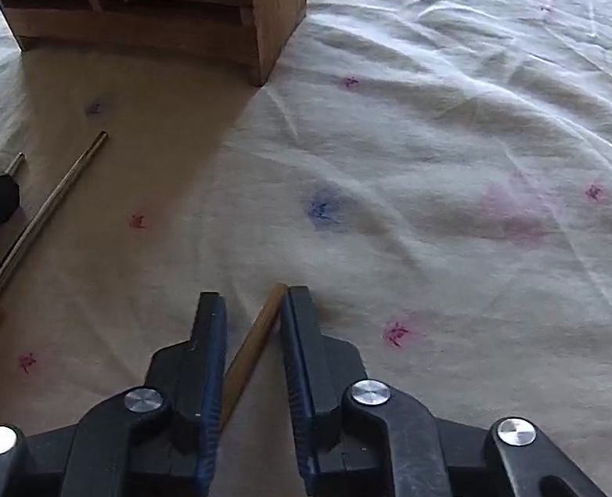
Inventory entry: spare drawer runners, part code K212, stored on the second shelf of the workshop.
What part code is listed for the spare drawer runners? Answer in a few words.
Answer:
Part code K212
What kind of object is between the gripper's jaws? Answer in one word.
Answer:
Stick
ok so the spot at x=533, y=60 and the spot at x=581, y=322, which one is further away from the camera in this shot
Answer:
spot at x=533, y=60
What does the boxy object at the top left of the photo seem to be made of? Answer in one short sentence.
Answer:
It seems to be made of wood.
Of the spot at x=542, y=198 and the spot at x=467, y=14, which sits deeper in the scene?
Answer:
spot at x=467, y=14
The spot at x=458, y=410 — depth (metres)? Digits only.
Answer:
0.115
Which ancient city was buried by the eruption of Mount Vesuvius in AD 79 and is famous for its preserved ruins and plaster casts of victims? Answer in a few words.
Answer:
The Roman city of Pompeii
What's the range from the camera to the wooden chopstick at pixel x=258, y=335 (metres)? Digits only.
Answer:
0.127
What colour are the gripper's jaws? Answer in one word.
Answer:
Black
